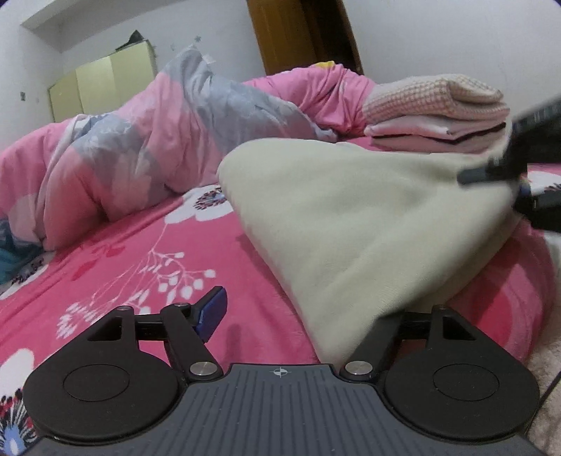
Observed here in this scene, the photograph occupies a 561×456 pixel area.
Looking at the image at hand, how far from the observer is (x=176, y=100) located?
0.548 meters

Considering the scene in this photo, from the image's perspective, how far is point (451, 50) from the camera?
0.908m

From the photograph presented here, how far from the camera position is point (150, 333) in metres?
0.086

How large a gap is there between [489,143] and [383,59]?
1.503 m

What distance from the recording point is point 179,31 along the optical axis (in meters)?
1.886

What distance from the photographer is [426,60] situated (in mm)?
1113

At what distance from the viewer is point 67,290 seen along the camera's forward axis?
0.930 feet

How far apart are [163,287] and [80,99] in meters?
2.307

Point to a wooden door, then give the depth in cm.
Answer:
[298, 35], 205.2 cm

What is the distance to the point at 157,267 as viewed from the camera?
11.02 inches

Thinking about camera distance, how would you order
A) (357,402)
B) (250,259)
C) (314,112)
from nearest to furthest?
(357,402), (250,259), (314,112)

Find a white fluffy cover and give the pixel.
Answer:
(547, 351)

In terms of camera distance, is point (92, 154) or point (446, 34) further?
point (446, 34)

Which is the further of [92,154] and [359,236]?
[92,154]

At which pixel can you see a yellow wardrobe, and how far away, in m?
(102, 84), 1.526 m

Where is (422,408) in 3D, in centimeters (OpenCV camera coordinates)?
(3.1, 3.9, 4.3)

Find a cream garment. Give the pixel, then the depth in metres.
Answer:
(351, 218), 0.142 metres

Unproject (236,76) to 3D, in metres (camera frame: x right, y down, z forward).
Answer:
(-0.446, -1.533, 2.235)

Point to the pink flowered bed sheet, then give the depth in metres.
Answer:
(140, 253), 0.351 metres

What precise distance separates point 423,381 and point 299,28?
2.873m

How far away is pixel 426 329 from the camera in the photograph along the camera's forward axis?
8.5 centimetres

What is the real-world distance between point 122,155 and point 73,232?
0.226m
